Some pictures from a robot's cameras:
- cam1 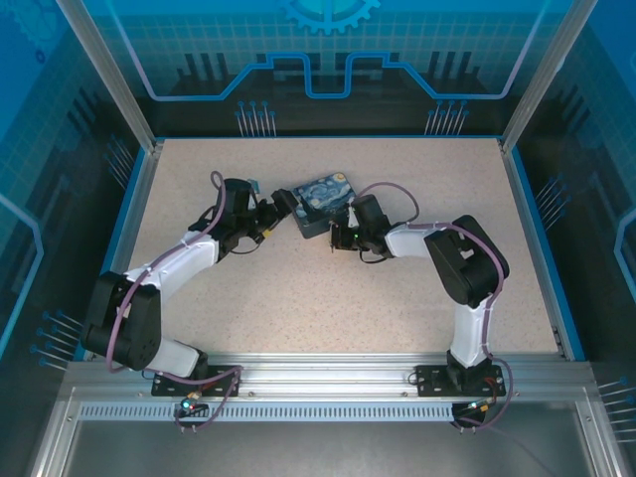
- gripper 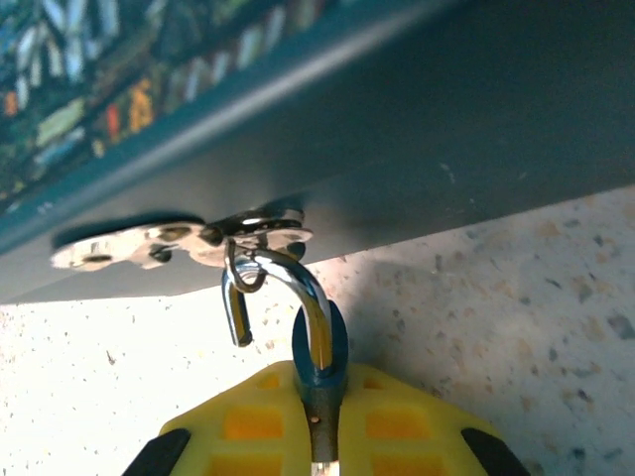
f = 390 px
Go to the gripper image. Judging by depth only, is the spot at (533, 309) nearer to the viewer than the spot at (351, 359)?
Yes
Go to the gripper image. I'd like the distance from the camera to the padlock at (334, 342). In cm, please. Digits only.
7.5
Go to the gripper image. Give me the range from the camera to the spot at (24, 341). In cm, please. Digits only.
20.2
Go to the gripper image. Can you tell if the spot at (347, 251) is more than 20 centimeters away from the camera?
No
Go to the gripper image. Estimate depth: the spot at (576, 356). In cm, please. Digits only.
7.4
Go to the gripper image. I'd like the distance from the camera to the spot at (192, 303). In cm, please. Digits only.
13.3
